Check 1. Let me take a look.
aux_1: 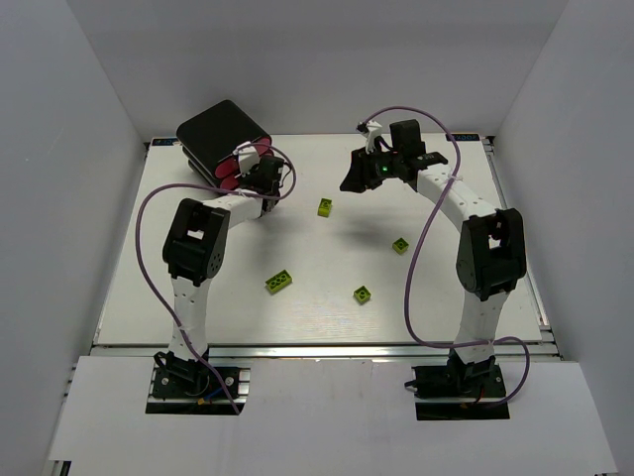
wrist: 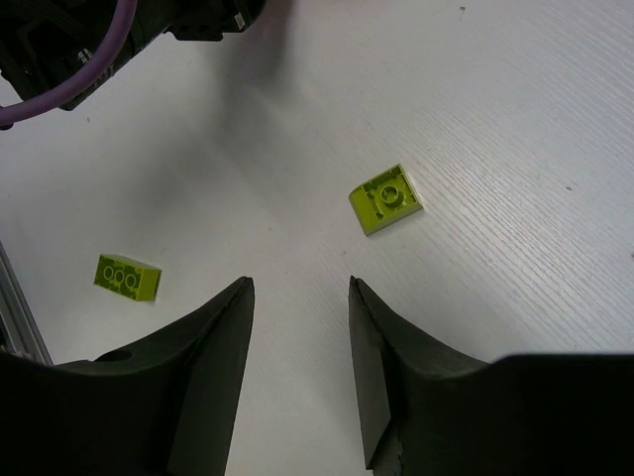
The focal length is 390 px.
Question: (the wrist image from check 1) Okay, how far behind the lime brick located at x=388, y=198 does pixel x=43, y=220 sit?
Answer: 7.2 inches

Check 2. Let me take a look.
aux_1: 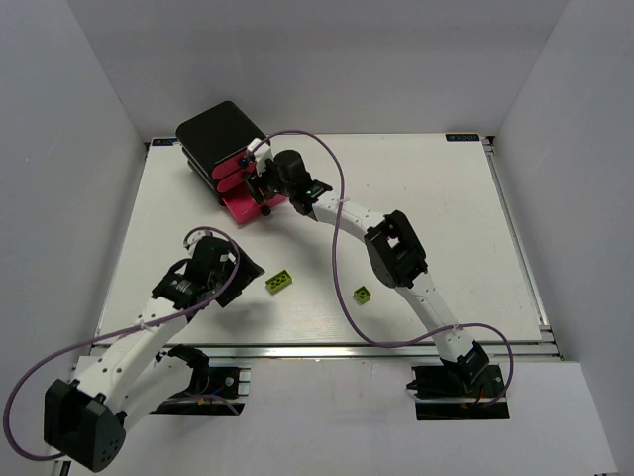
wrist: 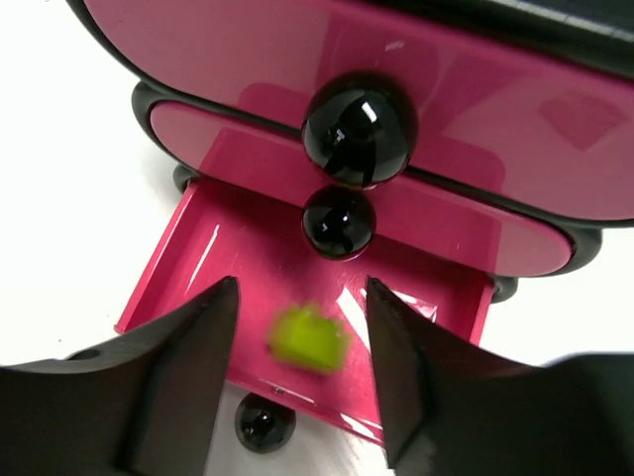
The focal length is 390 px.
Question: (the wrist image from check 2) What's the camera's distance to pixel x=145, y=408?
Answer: 2.8 inches

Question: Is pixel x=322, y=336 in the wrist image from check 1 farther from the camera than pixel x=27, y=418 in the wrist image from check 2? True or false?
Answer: true

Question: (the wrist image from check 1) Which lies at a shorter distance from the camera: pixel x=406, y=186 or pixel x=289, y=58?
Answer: pixel x=406, y=186

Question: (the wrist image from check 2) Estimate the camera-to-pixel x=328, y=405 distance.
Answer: 8.3 inches

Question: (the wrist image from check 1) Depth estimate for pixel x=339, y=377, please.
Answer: 11.7 inches

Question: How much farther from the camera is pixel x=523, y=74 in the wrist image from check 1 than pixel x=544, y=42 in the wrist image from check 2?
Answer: 7.4 inches

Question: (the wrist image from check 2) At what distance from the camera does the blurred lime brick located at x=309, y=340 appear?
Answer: 7.7 inches

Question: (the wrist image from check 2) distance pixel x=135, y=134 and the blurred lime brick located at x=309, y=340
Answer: 7.6 inches

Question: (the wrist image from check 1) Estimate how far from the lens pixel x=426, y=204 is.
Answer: 11.2 inches

